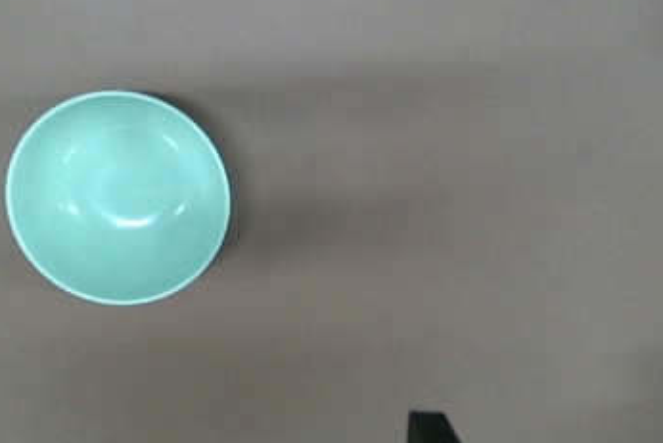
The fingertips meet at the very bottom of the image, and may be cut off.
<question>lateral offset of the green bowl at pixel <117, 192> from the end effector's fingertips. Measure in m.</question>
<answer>0.070 m left.</answer>
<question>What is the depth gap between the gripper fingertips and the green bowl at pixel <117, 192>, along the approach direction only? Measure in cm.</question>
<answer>33.2 cm.</answer>
